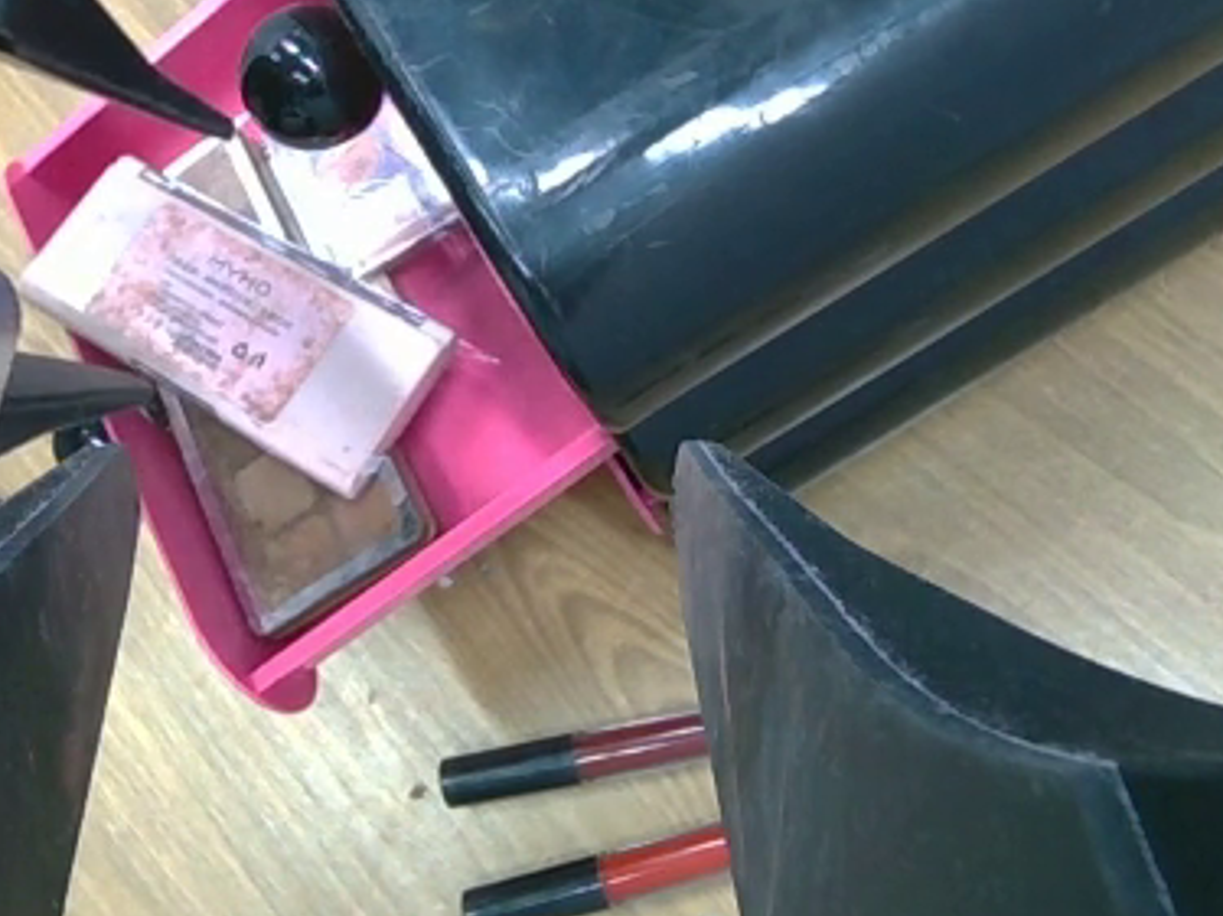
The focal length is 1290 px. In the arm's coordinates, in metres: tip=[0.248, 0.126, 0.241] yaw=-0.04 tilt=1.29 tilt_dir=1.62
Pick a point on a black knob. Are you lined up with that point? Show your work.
Black knob: pixel (308, 86)
Where the gripper would land, going straight down: (501, 555)
Error right in the image ≈ -0.044 m
Error up in the image ≈ 0.102 m
Image right, in the arm's axes = (cos(yaw), sin(yaw)) = (cos(-0.04), sin(-0.04)) = (0.999, -0.040)
Image up, in the arm's axes = (-sin(yaw), cos(yaw)) = (0.040, 0.999)
Move = error right × image right + error up × image up = -0.044 × (0.999, -0.040) + 0.102 × (0.040, 0.999) = (-0.040, 0.104) m
Target = tip + move = (0.248, 0.126) + (-0.040, 0.104) = (0.208, 0.230) m
Distance to move = √((-0.040)² + 0.104²) = 0.111 m
Lined up (within 0.02 m)? 0.111 ≥ 0.02, so no
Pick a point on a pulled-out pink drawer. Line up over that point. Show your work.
Pulled-out pink drawer: pixel (503, 431)
Where the gripper would land, going straight down: (501, 555)
Error right in the image ≈ -0.027 m
Error up in the image ≈ 0.055 m
Image right, in the arm's axes = (cos(yaw), sin(yaw)) = (cos(-0.04), sin(-0.04)) = (0.999, -0.040)
Image up, in the arm's axes = (-sin(yaw), cos(yaw)) = (0.040, 0.999)
Move = error right × image right + error up × image up = -0.027 × (0.999, -0.040) + 0.055 × (0.040, 0.999) = (-0.025, 0.056) m
Target = tip + move = (0.248, 0.126) + (-0.025, 0.056) = (0.223, 0.182) m
Distance to move = √((-0.025)² + 0.056²) = 0.061 m
Lined up already (within 0.02 m)? 0.061 ≥ 0.02, so no
